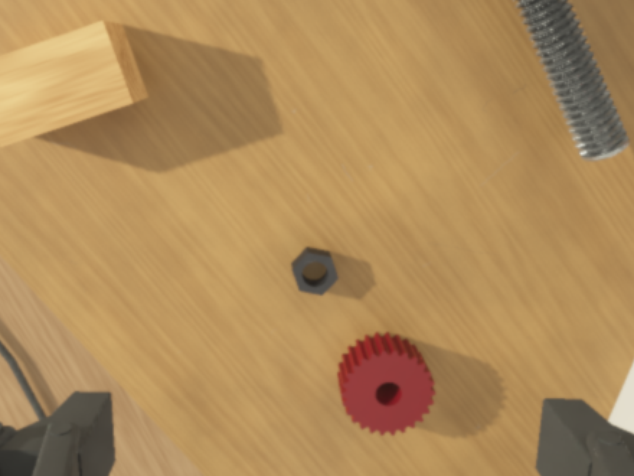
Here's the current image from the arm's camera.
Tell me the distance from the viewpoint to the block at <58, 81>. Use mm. About 246 mm
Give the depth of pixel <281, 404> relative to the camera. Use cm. About 33.0 cm
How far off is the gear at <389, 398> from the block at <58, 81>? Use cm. About 20.7 cm
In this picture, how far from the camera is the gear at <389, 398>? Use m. About 0.317 m
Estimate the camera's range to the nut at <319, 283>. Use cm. About 30.6 cm
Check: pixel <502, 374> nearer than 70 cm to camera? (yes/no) Yes
